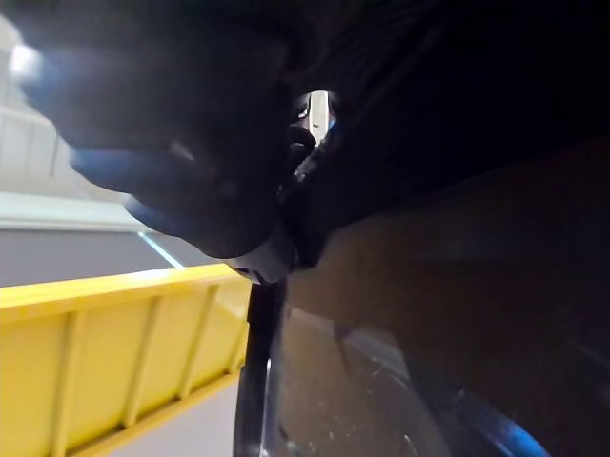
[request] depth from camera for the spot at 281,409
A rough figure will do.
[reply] 127 millimetres
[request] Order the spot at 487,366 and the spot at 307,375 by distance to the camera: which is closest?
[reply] the spot at 487,366
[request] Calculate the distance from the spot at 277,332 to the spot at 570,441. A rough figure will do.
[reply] 91 millimetres
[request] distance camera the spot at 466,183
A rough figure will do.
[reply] 78 millimetres
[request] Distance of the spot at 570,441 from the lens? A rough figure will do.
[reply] 65 millimetres
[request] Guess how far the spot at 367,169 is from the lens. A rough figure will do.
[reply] 87 millimetres
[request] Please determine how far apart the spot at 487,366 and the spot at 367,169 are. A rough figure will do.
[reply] 63 millimetres
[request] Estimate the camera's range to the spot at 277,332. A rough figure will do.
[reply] 121 millimetres
